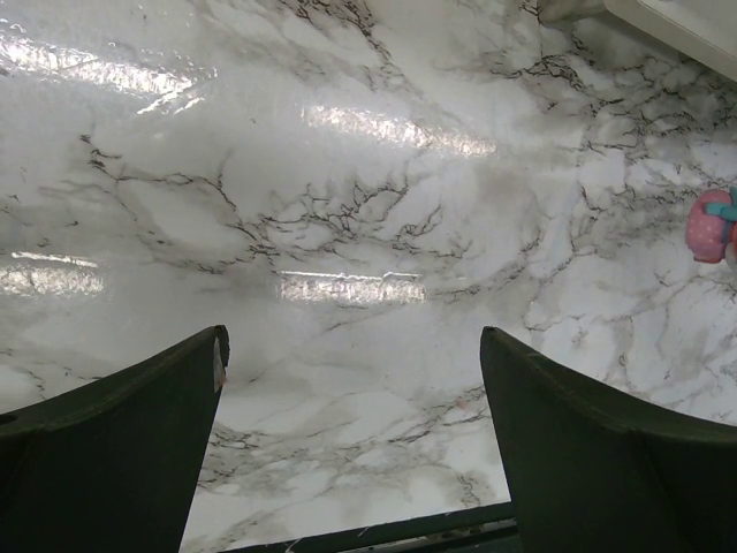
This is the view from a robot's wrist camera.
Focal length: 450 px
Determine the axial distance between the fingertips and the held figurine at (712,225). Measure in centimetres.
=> 7.8cm.
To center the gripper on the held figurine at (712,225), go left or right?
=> Right.
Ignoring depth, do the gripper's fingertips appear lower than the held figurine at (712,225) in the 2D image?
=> Yes.
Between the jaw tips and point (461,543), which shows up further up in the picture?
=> The jaw tips.
